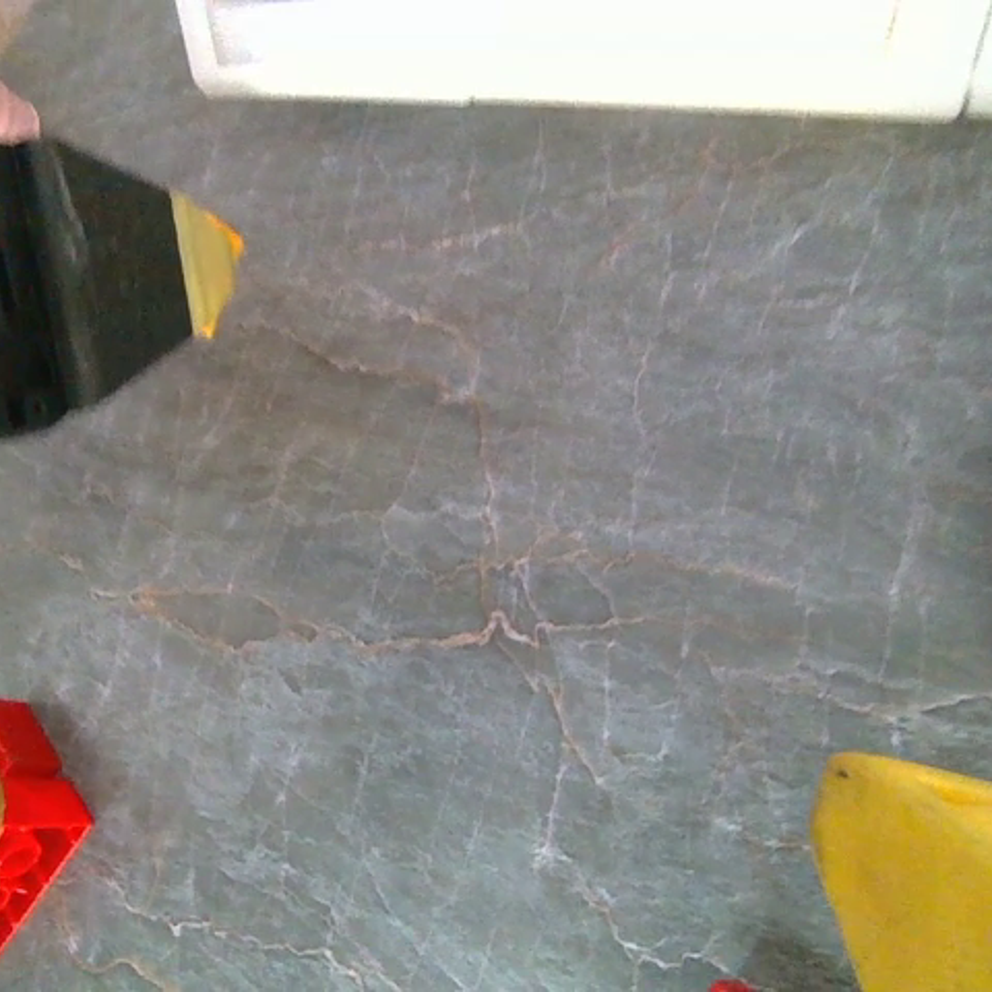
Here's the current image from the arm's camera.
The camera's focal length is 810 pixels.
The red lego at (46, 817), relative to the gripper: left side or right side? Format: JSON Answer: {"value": "left"}
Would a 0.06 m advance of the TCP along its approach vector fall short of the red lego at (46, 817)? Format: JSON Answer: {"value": true}
